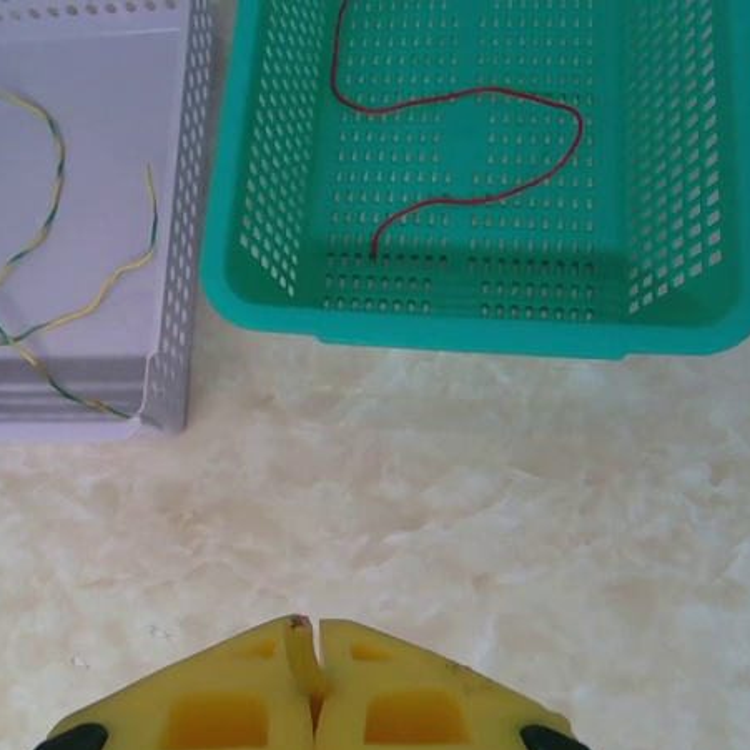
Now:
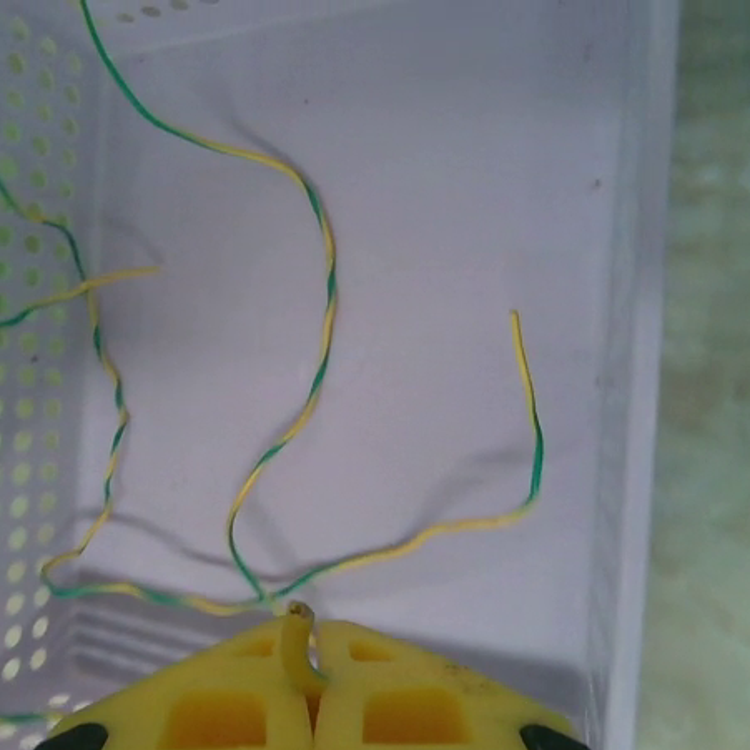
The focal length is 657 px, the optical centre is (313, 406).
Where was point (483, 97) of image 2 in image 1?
[145, 81]
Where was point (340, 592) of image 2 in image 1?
[53, 337]
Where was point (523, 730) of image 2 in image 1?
on the gripper
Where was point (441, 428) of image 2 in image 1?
[116, 240]
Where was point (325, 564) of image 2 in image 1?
[43, 324]
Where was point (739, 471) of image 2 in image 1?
hidden
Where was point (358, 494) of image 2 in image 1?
[68, 280]
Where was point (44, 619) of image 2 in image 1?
out of view
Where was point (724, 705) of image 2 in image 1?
[252, 360]
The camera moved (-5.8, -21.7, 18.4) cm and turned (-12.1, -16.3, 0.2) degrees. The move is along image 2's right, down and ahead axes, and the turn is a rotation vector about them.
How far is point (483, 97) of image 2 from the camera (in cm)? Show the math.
In image 1: (145, 81)
Lens distortion: small
Corrected for the turn = (145, 81) rotated by (12.1, 16.3, -0.2) degrees = (325, -99)
Parallax in y = -99 - 97 = -196 px
Pixels from centre = -99 - 406 = -505 px
Depth = (focal length * move down - pixels from centre * move ahead) / parallax = (657 * (-21.7) - (-505) * 18.4) / (-196) = (-14256.9 - (-9292)) / (-196) = -4964.9 / (-196) = 25.3 cm
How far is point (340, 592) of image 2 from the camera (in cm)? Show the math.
In image 1: (53, 337)
Lens distortion: small
Corrected for the turn = (53, 337) rotated by (12.1, 16.3, -0.2) degrees = (246, 201)
Parallax in y = 201 - 592 = -391 px
Pixels from centre = 201 - 406 = -205 px
Depth = (focal length * move down - pixels from centre * move ahead) / parallax = (657 * (-21.7) - (-205) * 18.4) / (-391) = (-14256.9 - (-3772)) / (-391) = -10484.9 / (-391) = 26.8 cm
